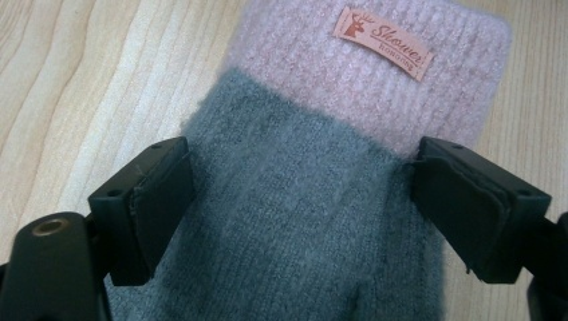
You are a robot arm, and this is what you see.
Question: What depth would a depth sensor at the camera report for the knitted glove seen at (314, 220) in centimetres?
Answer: 9.2

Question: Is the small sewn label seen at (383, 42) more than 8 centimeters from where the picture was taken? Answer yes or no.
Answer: Yes

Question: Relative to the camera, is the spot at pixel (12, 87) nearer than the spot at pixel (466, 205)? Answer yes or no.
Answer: No

